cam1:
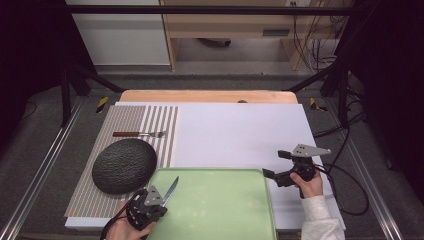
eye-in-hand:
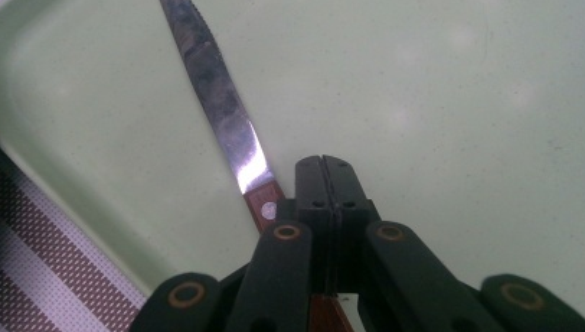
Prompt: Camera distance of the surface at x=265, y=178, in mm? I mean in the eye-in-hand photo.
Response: 115 mm

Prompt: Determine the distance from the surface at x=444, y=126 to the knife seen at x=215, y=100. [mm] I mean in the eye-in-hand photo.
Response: 90 mm

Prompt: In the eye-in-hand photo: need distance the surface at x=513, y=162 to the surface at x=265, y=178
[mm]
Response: 95 mm

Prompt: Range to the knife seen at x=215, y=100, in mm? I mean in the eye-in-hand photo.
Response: 122 mm

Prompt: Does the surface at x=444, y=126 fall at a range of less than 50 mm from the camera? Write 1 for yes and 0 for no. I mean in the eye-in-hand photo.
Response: 0

